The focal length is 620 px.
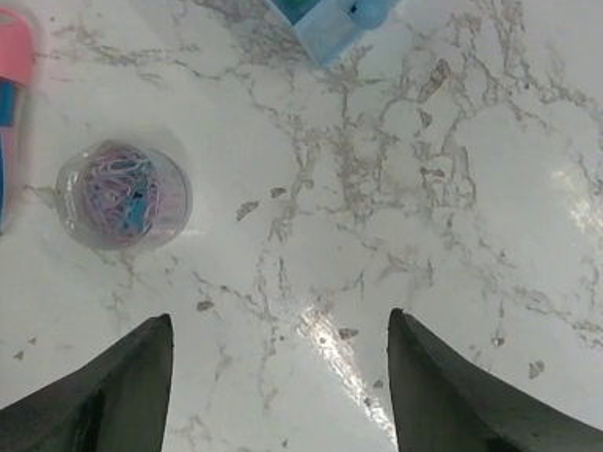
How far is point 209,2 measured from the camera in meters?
0.362

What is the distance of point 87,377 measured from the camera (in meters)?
0.101

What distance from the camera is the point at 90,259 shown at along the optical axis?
1.217ft

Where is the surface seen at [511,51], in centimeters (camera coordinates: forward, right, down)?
(33.9, 11.3, -9.5)

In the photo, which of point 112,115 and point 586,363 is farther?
point 112,115

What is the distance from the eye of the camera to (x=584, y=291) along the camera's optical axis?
0.333m

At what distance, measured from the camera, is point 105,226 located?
320 mm

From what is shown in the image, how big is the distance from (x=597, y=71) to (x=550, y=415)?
0.298 m

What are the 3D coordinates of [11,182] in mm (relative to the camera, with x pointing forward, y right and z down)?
(364, -174, -26)

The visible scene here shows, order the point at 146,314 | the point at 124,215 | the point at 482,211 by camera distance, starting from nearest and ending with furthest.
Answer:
the point at 124,215, the point at 482,211, the point at 146,314

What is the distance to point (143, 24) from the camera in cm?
36.7

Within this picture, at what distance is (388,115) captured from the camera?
34.8cm

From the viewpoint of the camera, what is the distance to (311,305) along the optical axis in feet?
1.158

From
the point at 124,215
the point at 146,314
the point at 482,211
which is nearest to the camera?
the point at 124,215

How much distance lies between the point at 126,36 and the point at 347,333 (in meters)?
0.219

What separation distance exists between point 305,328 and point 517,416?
0.273m

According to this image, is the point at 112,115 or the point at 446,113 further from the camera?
the point at 112,115

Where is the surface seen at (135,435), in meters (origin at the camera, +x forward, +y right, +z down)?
(0.109, -0.030, 0.038)

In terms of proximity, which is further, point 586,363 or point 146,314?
point 146,314

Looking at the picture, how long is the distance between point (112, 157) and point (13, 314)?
134 mm

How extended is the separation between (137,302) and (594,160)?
270 millimetres

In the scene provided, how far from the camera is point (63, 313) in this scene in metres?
0.373

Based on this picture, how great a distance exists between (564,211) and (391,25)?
13.9cm
